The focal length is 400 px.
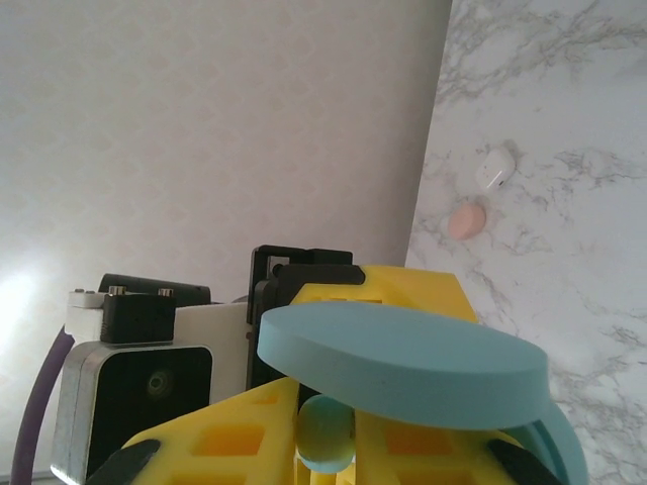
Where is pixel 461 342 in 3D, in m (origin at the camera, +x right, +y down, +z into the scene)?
(0.023, 0.017, 0.066)

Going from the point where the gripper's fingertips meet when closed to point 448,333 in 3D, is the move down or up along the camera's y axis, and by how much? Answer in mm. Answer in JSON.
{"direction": "up", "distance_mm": 19}

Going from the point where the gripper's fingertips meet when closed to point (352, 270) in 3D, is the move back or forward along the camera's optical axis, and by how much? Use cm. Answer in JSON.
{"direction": "forward", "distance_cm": 2.9}

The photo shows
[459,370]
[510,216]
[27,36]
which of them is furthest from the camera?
[27,36]

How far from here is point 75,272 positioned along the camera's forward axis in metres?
0.633

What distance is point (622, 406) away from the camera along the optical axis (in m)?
0.354

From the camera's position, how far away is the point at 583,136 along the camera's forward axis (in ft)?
1.338

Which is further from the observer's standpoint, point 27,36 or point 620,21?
point 27,36

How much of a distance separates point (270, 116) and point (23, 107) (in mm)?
360

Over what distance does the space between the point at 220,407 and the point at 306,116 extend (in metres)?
0.666

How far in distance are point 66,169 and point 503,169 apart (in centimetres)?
63.1

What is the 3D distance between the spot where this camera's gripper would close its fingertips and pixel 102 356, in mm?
70

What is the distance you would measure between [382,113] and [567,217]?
0.404 m

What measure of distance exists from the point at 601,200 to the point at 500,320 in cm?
19.0

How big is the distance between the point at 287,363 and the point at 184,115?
64.5 cm

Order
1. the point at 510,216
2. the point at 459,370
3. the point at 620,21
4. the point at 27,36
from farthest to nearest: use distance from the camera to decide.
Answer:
1. the point at 27,36
2. the point at 510,216
3. the point at 620,21
4. the point at 459,370

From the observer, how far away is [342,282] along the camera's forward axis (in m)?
0.124

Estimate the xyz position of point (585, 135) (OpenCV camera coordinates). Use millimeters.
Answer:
(270, -111, 406)

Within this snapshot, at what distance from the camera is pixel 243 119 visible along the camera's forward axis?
661 millimetres

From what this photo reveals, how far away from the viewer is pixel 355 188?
745mm

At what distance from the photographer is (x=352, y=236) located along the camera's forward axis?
76.4 centimetres

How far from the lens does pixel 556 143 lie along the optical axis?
17.32 inches

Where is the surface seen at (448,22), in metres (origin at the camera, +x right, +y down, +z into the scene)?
(0.228, -0.408, 0.727)

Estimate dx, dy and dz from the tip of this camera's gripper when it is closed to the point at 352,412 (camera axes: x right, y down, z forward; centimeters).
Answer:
(0.5, 0.2, -0.7)

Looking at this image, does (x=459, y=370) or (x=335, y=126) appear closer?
(x=459, y=370)

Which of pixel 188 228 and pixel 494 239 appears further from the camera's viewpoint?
pixel 188 228

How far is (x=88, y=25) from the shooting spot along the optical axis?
1.870ft
